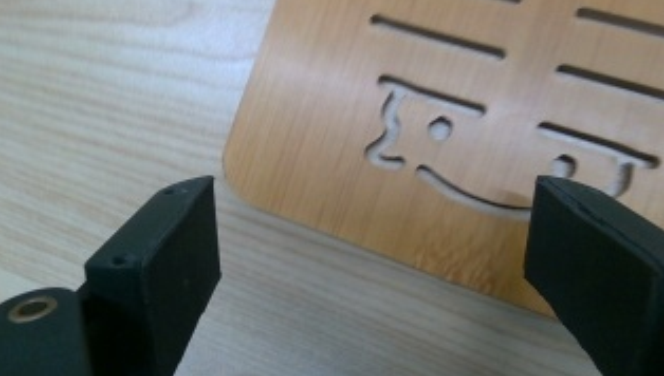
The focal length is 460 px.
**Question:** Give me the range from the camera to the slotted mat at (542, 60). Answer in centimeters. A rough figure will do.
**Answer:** 12 cm

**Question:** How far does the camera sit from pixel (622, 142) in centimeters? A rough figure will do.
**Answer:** 11 cm

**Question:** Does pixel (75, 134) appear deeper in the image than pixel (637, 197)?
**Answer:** yep

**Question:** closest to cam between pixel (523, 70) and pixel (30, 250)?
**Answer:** pixel (523, 70)

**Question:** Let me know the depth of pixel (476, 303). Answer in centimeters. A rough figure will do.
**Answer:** 12 cm

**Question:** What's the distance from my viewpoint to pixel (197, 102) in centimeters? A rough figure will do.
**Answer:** 14 cm

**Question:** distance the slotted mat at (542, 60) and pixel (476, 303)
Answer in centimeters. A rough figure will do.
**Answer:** 6 cm

